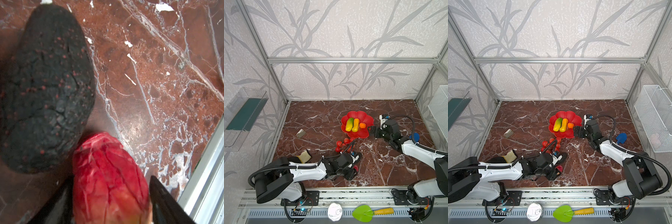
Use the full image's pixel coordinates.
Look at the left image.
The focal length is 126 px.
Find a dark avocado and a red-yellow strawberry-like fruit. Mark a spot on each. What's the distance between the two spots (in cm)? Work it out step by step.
Dark avocado: at (49, 92), depth ~ 5.7 cm
Red-yellow strawberry-like fruit: at (108, 175), depth ~ 7.1 cm
Difference in the image plane ~ 4.9 cm
Depth difference = 7.1 - 5.7 = 1.4 cm
Straight-line distance = sqrt(difference in the image plane**2 + depth difference**2) = sqrt(4.9**2 + 1.4**2) = 5.1 cm
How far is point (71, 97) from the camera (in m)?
0.061
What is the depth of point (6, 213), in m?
0.086
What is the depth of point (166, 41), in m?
0.150
